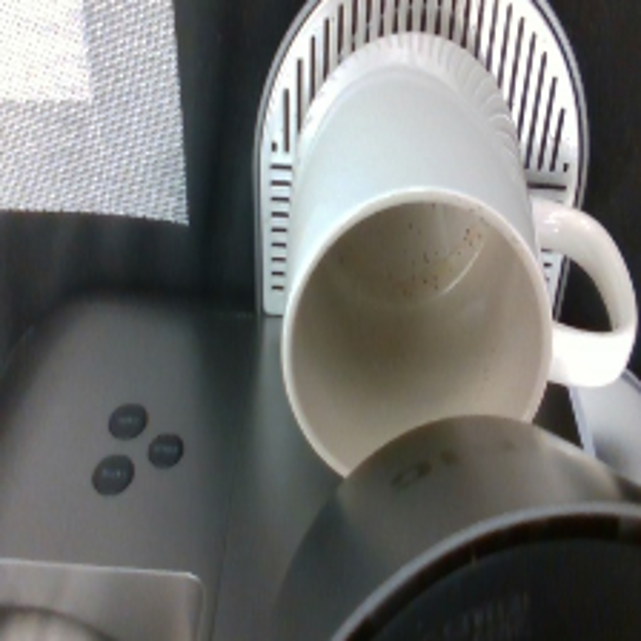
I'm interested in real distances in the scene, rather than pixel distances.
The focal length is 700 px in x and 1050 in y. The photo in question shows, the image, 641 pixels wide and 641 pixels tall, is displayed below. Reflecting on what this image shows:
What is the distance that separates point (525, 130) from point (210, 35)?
144mm

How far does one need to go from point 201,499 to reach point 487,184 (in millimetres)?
141

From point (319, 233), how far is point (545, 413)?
0.14m

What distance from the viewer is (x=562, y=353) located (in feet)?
0.84

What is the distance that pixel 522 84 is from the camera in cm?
30.0

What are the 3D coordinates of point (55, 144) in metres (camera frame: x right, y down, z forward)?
(-0.135, -0.058, 0.349)

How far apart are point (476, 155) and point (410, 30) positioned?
65mm

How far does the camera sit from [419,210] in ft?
1.06

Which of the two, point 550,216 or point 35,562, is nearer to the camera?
point 35,562

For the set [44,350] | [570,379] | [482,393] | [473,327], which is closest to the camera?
[570,379]

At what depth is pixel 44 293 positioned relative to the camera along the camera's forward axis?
38.2 cm

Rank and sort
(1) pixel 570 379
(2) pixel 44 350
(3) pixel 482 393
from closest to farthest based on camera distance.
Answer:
(1) pixel 570 379 < (3) pixel 482 393 < (2) pixel 44 350

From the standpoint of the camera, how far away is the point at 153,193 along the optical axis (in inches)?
13.98

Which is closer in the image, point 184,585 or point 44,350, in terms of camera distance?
point 184,585

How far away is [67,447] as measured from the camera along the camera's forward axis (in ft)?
0.99

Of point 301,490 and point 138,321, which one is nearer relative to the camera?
point 301,490

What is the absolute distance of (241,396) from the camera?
0.32 metres

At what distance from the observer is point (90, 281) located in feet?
1.23

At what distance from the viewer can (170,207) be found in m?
0.36

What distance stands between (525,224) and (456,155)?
0.093ft

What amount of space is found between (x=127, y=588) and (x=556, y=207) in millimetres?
203

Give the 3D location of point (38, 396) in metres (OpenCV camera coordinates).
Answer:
(-0.132, 0.023, 0.321)

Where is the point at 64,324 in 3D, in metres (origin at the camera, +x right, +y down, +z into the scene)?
(-0.133, 0.001, 0.354)
